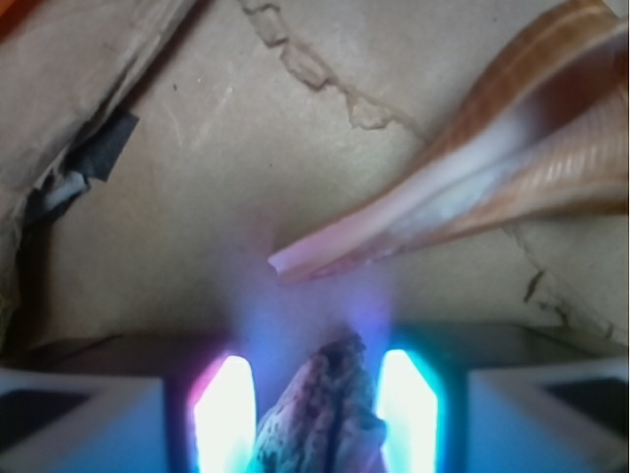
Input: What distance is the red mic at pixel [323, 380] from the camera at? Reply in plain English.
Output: This image doesn't seem to have a red mic in it.
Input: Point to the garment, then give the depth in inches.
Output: The camera can't see the garment from here.
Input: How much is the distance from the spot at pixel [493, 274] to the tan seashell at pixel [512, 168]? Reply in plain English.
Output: About 0.7 inches, straight-line.
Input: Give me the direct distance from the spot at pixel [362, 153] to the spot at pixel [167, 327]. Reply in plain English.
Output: Approximately 1.9 inches.
